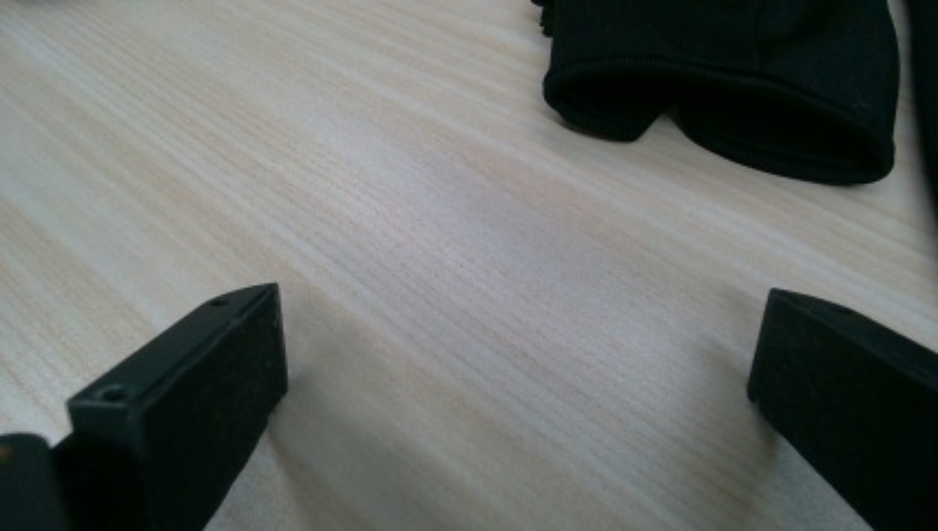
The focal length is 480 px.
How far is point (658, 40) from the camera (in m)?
0.112
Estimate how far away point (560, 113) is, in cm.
12.3
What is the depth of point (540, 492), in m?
0.088
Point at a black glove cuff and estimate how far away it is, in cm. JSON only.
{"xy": [733, 76], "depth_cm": 10.7}
